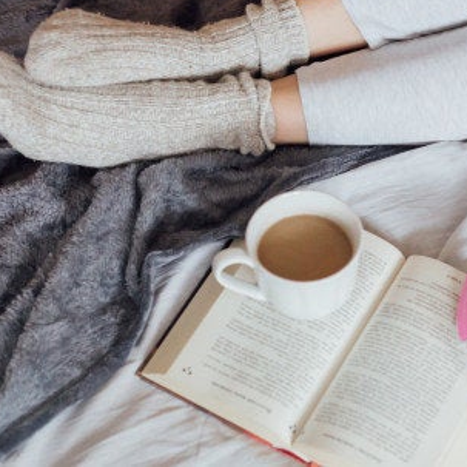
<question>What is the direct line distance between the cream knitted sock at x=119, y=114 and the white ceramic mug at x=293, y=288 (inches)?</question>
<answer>Roughly 10.5 in.</answer>
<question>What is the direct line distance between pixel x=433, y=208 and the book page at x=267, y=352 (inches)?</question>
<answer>Roughly 8.8 in.</answer>
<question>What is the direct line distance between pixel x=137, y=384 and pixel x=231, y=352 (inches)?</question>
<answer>Roughly 3.4 in.</answer>
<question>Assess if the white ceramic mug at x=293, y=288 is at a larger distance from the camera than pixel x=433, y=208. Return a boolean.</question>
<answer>False</answer>
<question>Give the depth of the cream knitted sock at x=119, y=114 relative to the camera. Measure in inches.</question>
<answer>Roughly 39.3 in.</answer>
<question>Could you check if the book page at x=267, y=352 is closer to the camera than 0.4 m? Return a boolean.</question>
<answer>False</answer>
